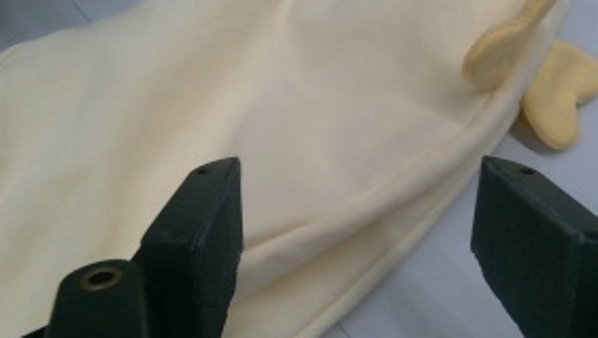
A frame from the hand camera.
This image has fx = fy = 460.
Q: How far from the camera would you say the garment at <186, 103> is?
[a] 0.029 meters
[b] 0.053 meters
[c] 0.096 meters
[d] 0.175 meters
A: d
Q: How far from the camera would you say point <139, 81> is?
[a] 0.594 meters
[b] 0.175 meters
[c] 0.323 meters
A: b
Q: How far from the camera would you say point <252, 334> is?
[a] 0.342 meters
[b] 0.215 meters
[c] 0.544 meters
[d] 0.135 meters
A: d
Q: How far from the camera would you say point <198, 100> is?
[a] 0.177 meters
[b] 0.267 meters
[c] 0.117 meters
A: a
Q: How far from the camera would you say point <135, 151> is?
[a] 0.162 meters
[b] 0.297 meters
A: a
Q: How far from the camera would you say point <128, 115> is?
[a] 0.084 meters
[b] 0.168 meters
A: b
